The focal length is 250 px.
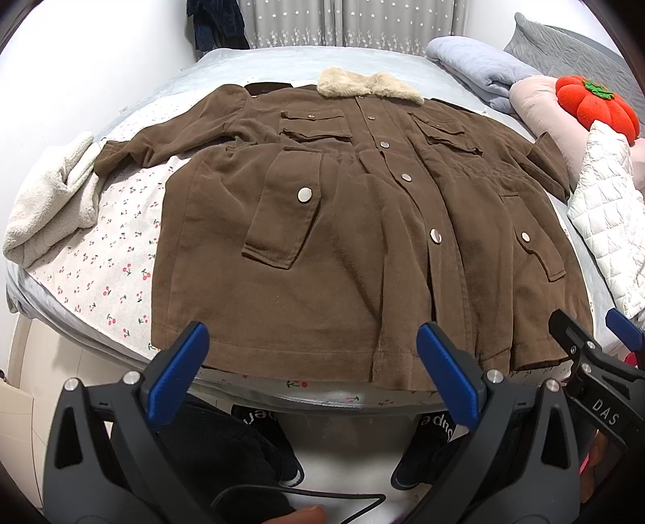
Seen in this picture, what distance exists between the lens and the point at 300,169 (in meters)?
0.242

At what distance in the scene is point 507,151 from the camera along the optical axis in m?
0.338

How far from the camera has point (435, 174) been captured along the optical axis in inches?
11.32

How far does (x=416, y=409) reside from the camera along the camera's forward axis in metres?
0.204

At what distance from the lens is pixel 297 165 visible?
9.68 inches

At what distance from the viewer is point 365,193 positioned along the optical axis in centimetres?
21.5

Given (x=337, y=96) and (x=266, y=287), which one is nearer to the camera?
(x=266, y=287)

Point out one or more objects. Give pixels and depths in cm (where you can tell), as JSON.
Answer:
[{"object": "cream fur collar", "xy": [369, 85], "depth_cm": 48.3}, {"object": "cream fleece", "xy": [53, 198]}, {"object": "large brown coat", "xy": [355, 226], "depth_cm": 20.8}]

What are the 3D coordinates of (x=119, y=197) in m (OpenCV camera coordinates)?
(-0.344, -0.111, 0.313)

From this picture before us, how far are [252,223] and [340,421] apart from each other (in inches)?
19.19

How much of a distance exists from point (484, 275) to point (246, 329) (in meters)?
0.216

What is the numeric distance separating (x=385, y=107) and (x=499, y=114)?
1.661ft

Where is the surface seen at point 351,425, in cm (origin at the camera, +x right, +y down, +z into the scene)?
(7.4, 37.3, 47.7)

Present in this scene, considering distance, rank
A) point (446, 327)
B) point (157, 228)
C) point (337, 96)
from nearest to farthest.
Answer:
point (446, 327), point (157, 228), point (337, 96)

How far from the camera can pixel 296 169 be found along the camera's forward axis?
0.243m

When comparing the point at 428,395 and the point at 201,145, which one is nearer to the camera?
the point at 428,395

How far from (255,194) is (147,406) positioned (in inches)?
8.59

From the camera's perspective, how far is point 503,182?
280 millimetres
